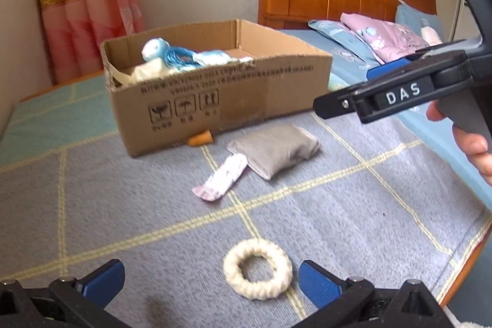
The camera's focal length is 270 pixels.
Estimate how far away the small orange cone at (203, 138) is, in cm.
27.0
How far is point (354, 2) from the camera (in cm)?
102.2
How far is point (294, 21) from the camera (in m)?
1.04
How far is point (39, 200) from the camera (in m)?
0.22
